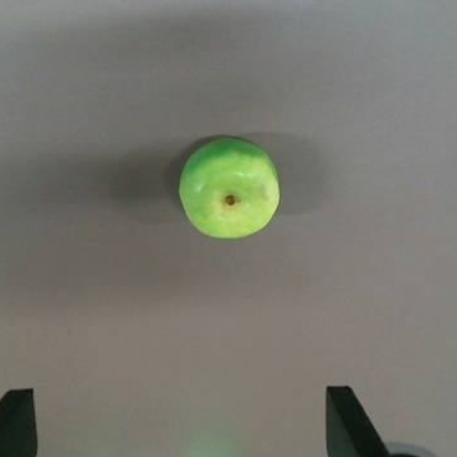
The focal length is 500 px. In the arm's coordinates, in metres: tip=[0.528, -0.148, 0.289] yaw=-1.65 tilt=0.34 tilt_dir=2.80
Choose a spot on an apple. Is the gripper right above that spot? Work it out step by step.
Apple: at (231, 187)
Going straight down, the gripper lands at: (224, 159)
Error right in the image ~ 0.007 m
Error up in the image ~ -0.020 m
Image right, in the arm's axes = (cos(yaw), sin(yaw)) = (cos(-1.65), sin(-1.65)) = (-0.079, -0.997)
Image up, in the arm's axes = (-sin(yaw), cos(yaw)) = (0.997, -0.079)
Move = error right * image right + error up * image up = 0.007 * (-0.079, -0.997) + (-0.020) * (0.997, -0.079) = (-0.020, -0.005) m
Target = tip + move = (0.528, -0.148) + (-0.020, -0.005) = (0.508, -0.153) m
Length of the move = sqrt((-0.020)**2 + (-0.005)**2) = 0.021 m
Lined up (within 0.02 m)? 0.021 >= 0.02, so no
